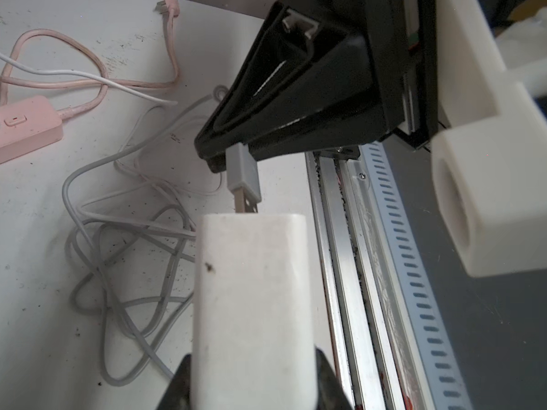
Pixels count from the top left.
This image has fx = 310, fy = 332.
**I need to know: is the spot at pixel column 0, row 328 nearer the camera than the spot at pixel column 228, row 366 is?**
Nope.

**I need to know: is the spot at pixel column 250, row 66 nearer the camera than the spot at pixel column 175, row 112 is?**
Yep.

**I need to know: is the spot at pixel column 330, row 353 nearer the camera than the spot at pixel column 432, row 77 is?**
Nope.

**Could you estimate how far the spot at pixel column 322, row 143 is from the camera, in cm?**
13.7 cm.

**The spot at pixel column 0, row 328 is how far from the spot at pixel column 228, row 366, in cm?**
26.0 cm.

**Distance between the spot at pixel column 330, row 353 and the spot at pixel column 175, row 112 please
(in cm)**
32.7 cm.

